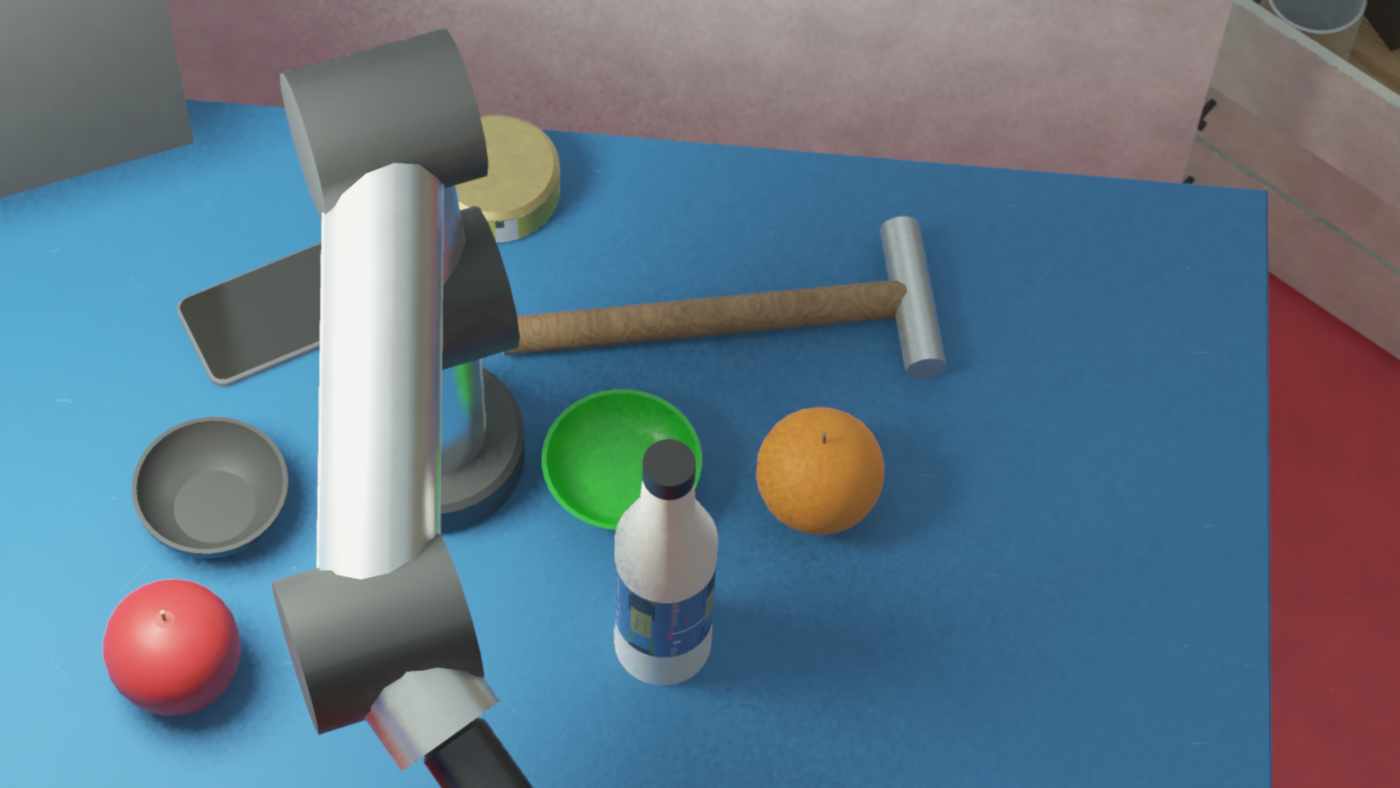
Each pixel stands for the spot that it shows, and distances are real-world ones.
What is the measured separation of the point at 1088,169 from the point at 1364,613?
1.932 feet

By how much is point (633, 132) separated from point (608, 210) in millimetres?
581

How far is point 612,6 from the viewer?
2.54 metres

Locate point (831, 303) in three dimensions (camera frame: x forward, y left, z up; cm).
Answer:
(205.6, -8.6, 5.9)

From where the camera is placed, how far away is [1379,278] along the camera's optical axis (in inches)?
120.18

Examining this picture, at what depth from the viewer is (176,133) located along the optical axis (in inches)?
79.98

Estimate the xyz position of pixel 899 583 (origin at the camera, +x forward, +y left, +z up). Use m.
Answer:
(1.982, -0.125, -0.119)

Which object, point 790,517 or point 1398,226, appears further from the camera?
point 1398,226

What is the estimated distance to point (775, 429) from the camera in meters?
1.97

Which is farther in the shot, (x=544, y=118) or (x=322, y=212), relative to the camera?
(x=544, y=118)

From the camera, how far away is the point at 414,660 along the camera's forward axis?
1.70m

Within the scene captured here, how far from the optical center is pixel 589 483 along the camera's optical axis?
79.05 inches

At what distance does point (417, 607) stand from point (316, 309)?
0.41 meters

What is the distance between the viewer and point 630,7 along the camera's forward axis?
2537 mm

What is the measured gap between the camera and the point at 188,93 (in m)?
2.69

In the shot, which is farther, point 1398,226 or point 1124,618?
point 1398,226

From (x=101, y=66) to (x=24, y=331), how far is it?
20.9 cm

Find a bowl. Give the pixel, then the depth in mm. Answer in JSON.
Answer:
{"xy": [609, 451], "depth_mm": 2020}
